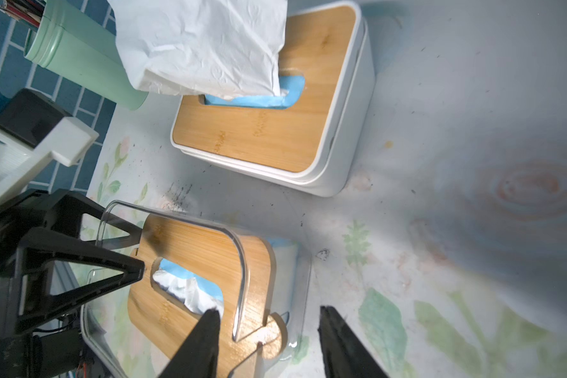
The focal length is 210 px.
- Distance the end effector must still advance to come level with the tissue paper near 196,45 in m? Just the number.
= 0.108
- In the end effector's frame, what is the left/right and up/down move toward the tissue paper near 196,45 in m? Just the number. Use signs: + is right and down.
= [-0.047, -0.107]
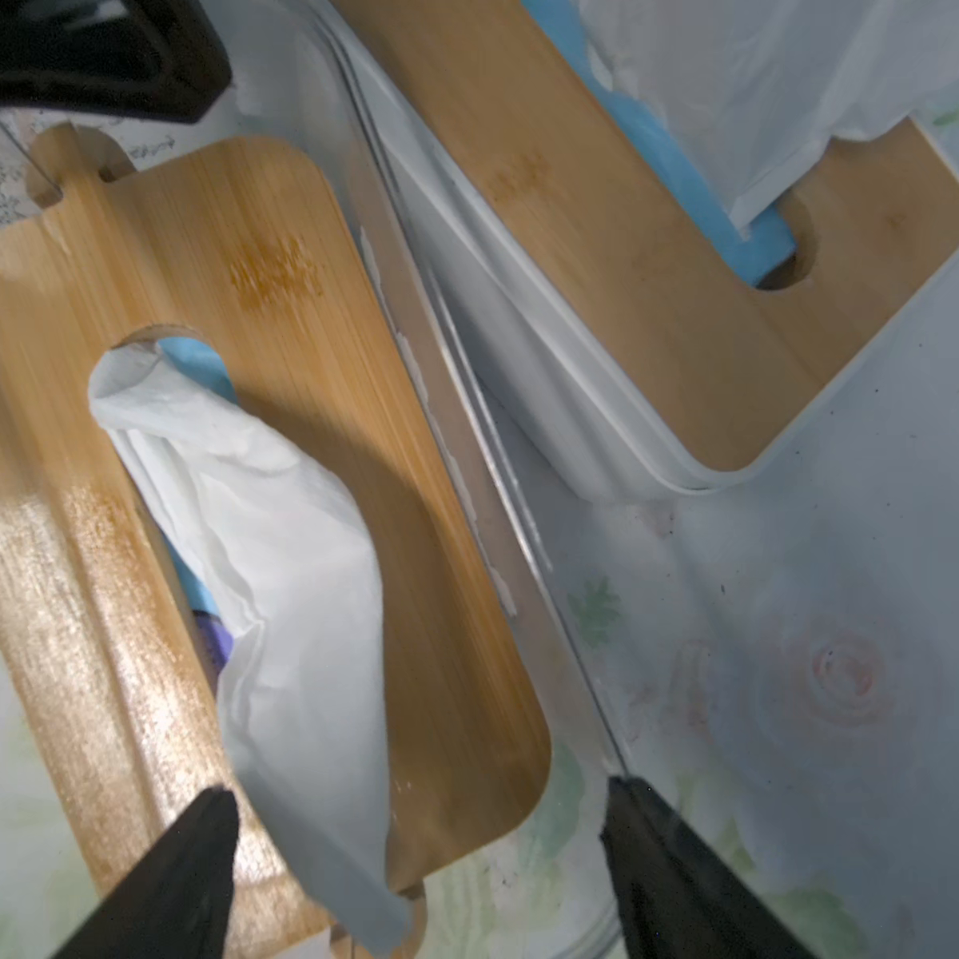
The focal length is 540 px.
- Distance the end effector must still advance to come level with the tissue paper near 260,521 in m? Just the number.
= 0.038
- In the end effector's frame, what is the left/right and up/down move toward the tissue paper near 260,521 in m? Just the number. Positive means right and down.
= [-0.033, -0.032]
